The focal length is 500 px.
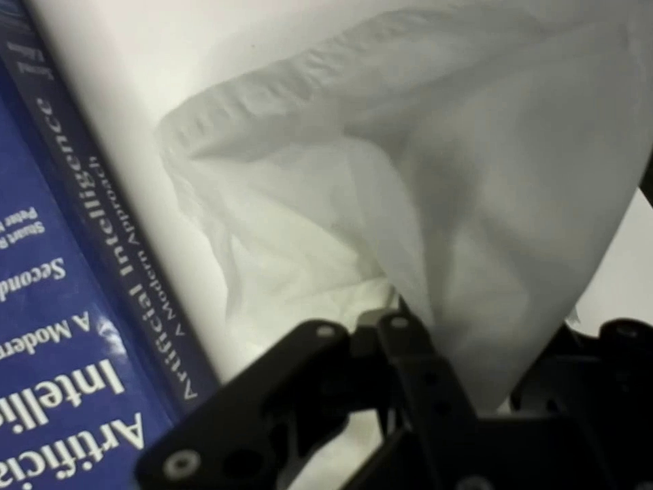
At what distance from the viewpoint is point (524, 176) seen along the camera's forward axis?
0.446 feet

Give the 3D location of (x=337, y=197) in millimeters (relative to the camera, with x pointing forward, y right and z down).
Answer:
(157, 4, -15)

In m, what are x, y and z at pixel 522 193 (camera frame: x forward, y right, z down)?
(0.135, 0.054, -0.014)

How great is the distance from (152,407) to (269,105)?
5.13 inches

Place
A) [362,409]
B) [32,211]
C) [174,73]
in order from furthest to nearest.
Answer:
[174,73]
[32,211]
[362,409]

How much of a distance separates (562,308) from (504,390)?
0.027 metres

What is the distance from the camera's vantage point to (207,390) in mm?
236

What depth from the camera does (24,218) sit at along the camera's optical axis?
0.631 feet

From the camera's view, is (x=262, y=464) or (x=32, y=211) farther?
(x=32, y=211)

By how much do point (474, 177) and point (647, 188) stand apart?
1.020 m

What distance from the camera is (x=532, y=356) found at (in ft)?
0.394

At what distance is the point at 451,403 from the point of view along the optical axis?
3.38 inches

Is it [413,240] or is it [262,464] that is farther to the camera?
[413,240]

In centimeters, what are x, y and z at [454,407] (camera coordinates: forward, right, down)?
(8.5, 2.2, 2.8)

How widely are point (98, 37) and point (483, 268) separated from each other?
0.598ft

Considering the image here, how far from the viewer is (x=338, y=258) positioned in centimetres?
16.0

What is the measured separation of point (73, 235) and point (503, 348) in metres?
0.160

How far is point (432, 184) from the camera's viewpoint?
0.142 metres

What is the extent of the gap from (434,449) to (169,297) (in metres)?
0.182

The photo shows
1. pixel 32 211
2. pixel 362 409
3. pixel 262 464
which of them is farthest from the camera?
pixel 32 211

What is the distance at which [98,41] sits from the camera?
0.693 feet

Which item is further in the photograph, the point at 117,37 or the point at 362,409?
the point at 117,37

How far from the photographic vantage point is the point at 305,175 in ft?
0.531
